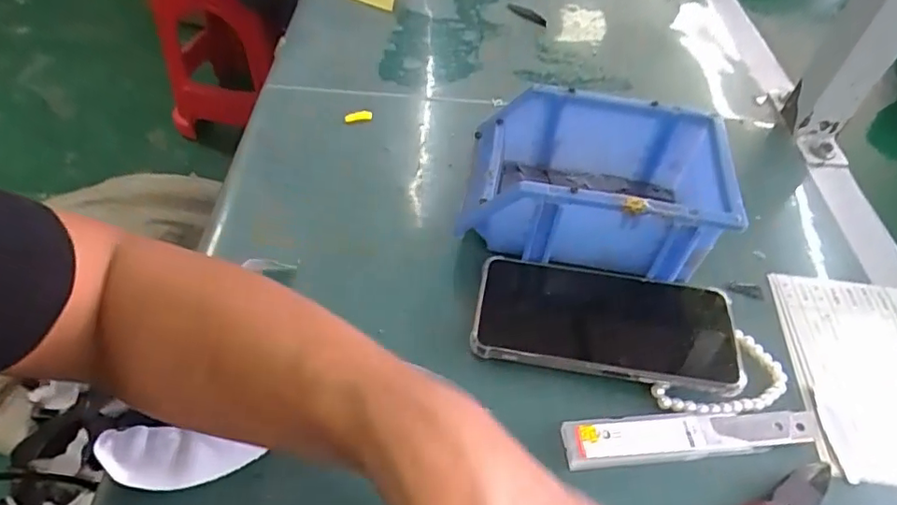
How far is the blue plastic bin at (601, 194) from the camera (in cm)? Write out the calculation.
Endpoints: (470, 175), (747, 218)
True size ≈ 20.8 cm
Size in pixels = √((747 − 470)² + (218 − 175)²) = 280 px
Focal length ≈ 560 px
Distance from the camera = focal length × true size / size in pixels = 560 × 20.8 / 280 = 41.6 cm
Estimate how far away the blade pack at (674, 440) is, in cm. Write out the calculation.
Endpoints: (564, 446), (817, 428)
True size ≈ 14.8 cm
Size in pixels = √((817 − 564)² + (446 − 428)²) = 254 px
Distance from the camera = focal length × true size / size in pixels = 560 × 14.8 / 254 = 32.6 cm
